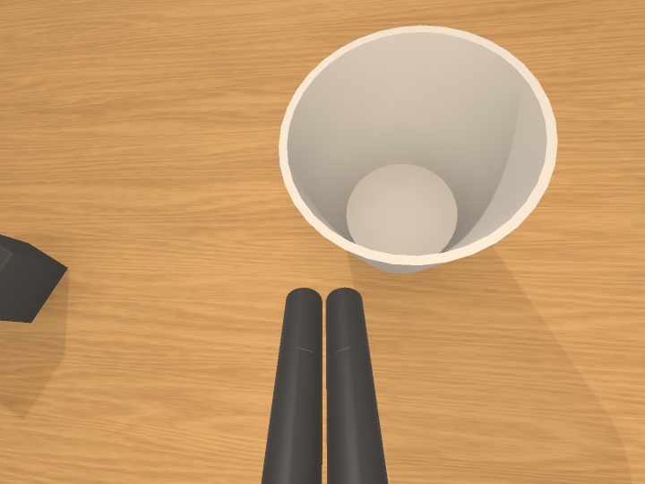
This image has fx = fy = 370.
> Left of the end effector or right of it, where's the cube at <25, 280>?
Left.
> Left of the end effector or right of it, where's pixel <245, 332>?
Left.
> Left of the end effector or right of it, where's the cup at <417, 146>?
Right.
